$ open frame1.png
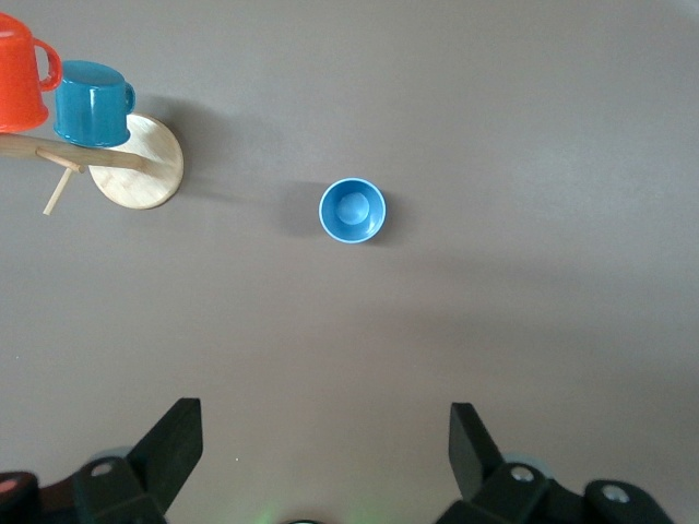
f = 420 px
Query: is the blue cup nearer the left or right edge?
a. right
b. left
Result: b. left
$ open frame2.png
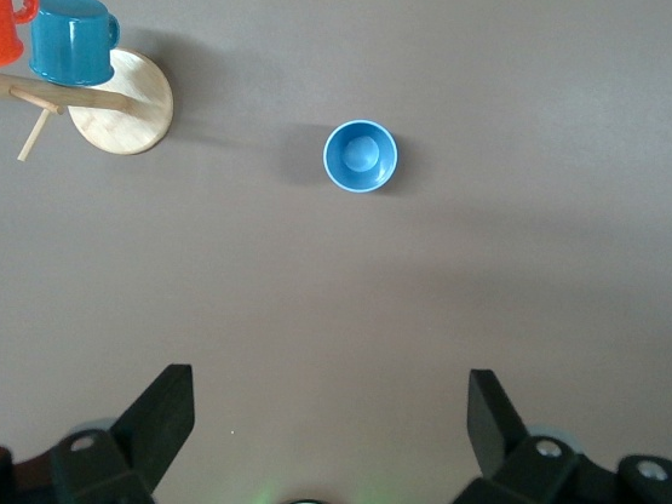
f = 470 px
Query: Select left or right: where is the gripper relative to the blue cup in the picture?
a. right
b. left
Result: a. right
